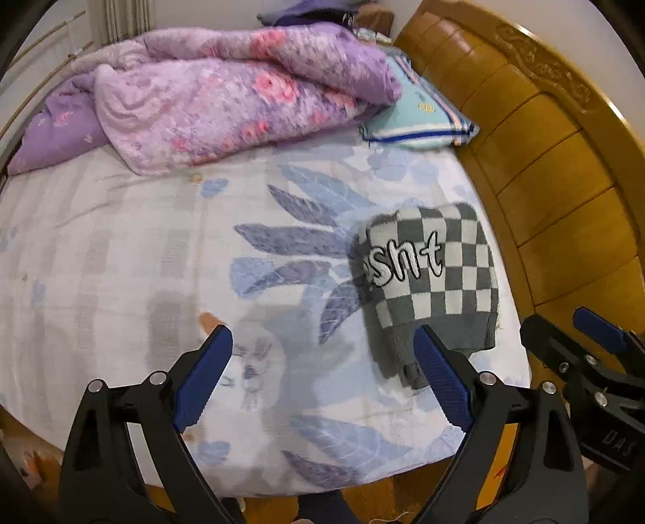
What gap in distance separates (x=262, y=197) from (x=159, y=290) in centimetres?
29.7

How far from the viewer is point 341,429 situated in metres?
0.369

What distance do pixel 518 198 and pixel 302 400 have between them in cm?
73.5

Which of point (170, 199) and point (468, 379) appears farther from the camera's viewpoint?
point (170, 199)

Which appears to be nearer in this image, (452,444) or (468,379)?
(468,379)

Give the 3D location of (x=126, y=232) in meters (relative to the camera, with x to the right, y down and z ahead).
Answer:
(-0.439, -0.058, 0.425)

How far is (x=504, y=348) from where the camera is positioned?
0.471m

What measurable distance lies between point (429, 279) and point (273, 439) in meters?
0.406

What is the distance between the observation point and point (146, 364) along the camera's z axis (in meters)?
0.338

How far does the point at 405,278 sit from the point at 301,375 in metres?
0.250

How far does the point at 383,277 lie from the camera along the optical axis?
1.383 feet

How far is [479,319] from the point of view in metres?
0.415

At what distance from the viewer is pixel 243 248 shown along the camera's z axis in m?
0.472

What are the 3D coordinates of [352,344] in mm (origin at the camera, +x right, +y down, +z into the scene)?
(56, 161, 438)

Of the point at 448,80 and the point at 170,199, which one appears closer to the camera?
the point at 170,199

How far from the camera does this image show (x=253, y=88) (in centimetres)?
48.2

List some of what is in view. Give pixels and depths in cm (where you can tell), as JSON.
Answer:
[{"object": "headboard", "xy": [564, 201]}, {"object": "bunched purple floral quilt", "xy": [225, 92], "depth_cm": 48.1}, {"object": "teal striped pillow", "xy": [423, 117], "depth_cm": 65.5}, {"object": "leaf-print bedsheet", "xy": [121, 262], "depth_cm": 39.7}, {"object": "folded grey-and-white checkered sweater", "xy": [435, 282], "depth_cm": 42.2}]

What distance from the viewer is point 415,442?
36.9cm
